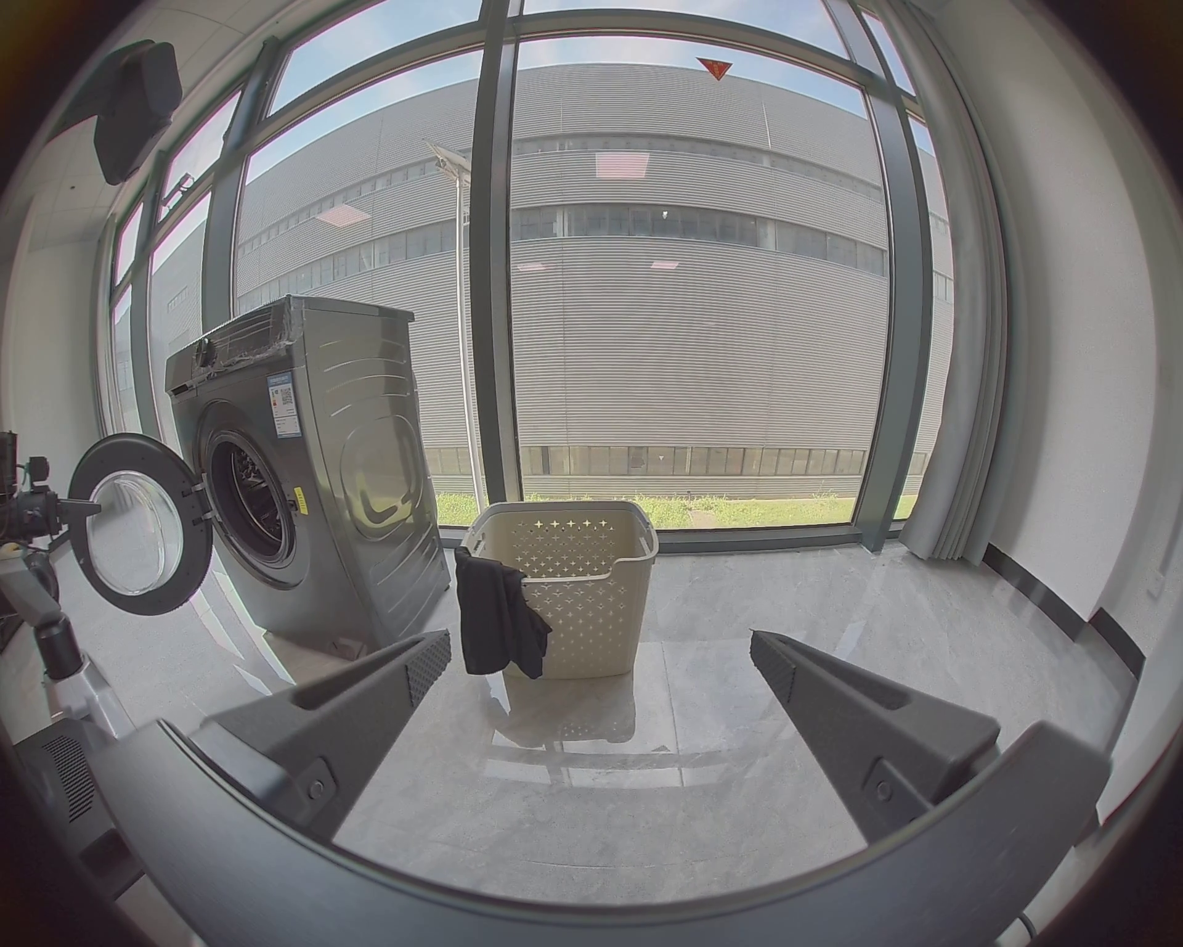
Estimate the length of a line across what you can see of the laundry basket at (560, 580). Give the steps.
Actual span ≈ 41.8 cm
Edge pixels: (559, 501), (563, 678)
Apparent span = sqrt((563 - 559)^2 + (678 - 501)^2) = 177 px
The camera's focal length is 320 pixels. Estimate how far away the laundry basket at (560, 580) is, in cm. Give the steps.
Distance from the camera = focal length * actual span / apparent span = 320 * 41.8 / 177 = 75.6 cm
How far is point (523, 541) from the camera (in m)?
0.80
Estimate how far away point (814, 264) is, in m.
0.83
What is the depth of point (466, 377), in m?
1.00
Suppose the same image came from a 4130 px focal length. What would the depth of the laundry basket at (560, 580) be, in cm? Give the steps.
Distance from the camera = focal length * actual span / apparent span = 4130 * 41.8 / 177 = 975.3 cm
